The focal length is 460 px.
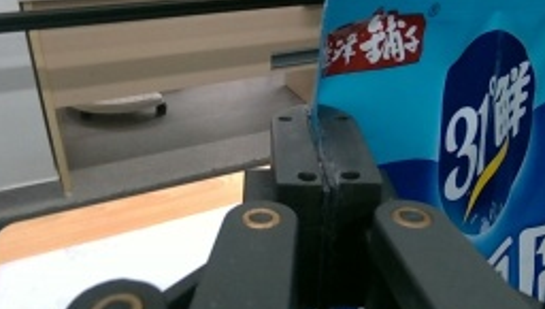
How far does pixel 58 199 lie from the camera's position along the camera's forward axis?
157.9 centimetres

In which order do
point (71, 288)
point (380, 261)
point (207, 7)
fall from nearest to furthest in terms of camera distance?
point (380, 261) < point (71, 288) < point (207, 7)

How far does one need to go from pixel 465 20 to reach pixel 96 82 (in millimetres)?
1500

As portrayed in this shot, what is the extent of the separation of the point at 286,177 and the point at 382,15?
0.06 metres

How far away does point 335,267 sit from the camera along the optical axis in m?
0.09

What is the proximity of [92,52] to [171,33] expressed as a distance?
0.849 ft

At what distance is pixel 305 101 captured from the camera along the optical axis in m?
2.28

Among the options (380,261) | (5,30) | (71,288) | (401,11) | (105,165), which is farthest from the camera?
(105,165)

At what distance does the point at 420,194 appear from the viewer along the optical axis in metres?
0.16

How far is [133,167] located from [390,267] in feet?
5.84

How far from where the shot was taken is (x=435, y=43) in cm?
13.8

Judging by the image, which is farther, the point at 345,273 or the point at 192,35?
the point at 192,35

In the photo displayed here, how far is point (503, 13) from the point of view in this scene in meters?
0.14

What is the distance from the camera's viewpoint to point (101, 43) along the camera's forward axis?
4.691ft

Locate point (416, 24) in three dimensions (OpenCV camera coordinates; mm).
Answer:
(41, -37, 131)

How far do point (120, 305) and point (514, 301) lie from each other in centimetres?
4.8

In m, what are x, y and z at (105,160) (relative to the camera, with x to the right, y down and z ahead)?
(-0.651, 0.023, 1.791)

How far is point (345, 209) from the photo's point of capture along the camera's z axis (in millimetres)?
81

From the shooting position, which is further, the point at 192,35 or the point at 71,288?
the point at 192,35

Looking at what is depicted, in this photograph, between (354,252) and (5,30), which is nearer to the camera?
(354,252)

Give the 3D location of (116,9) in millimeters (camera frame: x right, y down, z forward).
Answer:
(-378, -349, 1080)

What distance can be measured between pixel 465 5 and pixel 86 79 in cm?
149.5

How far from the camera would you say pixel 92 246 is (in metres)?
0.53
